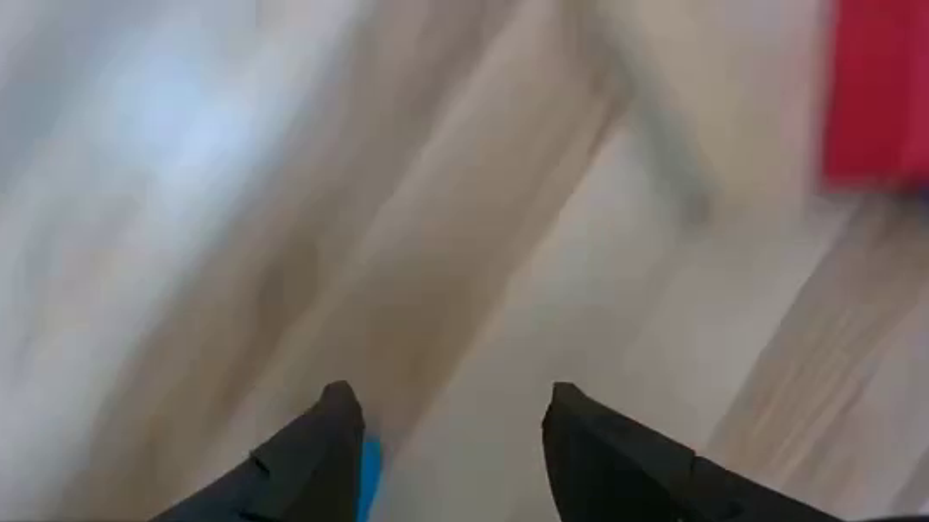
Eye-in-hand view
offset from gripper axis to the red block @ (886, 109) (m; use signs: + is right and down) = [+0.132, -0.057]
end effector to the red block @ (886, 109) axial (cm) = 7.7
